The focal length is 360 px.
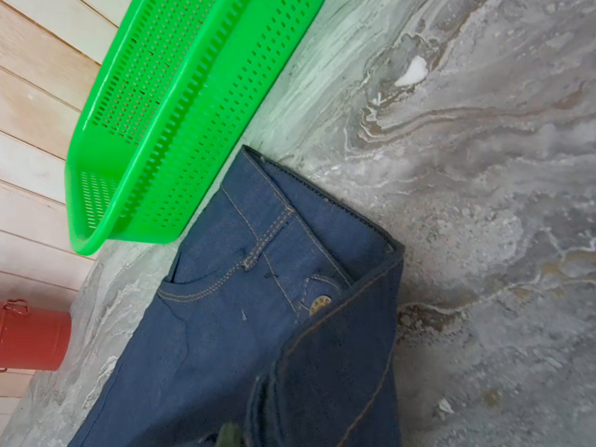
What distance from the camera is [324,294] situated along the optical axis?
9.34 inches

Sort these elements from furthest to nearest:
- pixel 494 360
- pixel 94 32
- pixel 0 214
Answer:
pixel 0 214, pixel 94 32, pixel 494 360

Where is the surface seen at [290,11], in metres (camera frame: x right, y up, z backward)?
(-0.009, 0.170, -0.316)

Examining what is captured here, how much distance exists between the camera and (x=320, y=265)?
247 millimetres

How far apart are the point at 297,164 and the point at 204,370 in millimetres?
180

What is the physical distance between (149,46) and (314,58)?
0.258 metres

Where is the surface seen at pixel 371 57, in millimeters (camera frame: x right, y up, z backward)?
(52, 118, -287)

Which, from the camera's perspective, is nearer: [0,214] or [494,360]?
[494,360]

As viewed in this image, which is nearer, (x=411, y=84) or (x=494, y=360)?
(x=494, y=360)

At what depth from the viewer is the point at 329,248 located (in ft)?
0.818

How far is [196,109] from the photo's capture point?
11.76 inches

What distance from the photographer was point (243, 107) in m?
0.338

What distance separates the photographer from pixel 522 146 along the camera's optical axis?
0.663 ft

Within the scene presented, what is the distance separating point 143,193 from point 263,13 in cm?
17.7

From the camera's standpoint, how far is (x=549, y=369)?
0.547ft

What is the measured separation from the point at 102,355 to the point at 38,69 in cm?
35.5

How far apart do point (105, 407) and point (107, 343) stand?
82 mm

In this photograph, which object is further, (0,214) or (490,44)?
(0,214)

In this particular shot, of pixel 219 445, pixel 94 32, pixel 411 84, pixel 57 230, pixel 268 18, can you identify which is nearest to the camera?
pixel 219 445

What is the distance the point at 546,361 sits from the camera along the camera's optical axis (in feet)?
0.552

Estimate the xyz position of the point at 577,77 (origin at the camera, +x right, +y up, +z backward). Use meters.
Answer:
(0.132, 0.065, -0.198)

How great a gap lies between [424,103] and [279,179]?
11.8 cm

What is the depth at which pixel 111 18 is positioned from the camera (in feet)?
1.431
